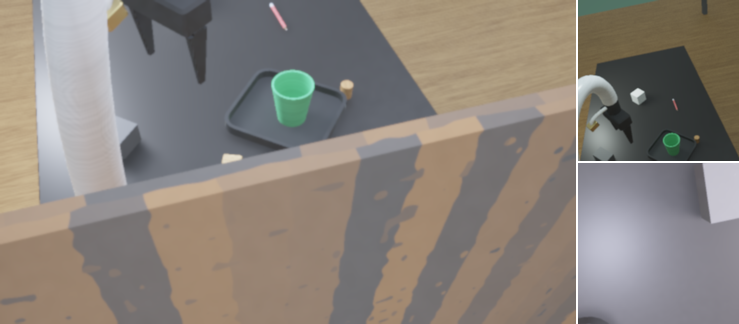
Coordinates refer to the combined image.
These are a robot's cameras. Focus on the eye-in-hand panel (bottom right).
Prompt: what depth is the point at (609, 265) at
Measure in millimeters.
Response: Approximately 326 mm.

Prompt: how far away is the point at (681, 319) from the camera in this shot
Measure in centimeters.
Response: Approximately 34.7 cm.

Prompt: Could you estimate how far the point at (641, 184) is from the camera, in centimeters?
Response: Approximately 31.2 cm.

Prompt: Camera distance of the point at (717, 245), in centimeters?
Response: Approximately 33.2 cm.

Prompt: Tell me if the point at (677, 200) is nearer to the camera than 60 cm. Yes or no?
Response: Yes.

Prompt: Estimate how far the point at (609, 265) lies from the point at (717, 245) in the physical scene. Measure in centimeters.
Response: Approximately 11.9 cm.

